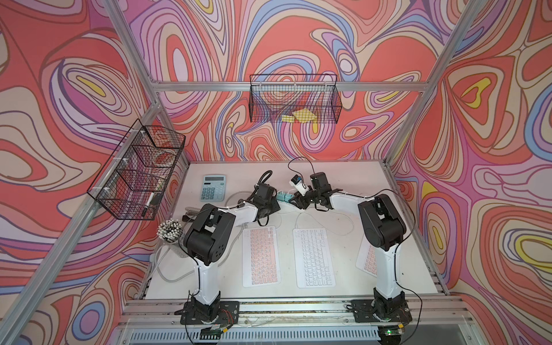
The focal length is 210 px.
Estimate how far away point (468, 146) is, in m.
0.734
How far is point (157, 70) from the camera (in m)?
0.871
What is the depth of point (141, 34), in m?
0.778
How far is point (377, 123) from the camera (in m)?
1.090
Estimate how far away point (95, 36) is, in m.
0.659
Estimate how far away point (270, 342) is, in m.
0.699
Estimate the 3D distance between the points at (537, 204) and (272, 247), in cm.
81.3
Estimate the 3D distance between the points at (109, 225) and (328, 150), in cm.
104.7
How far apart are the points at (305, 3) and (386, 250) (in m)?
0.854
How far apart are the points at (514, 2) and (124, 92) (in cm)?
125.8
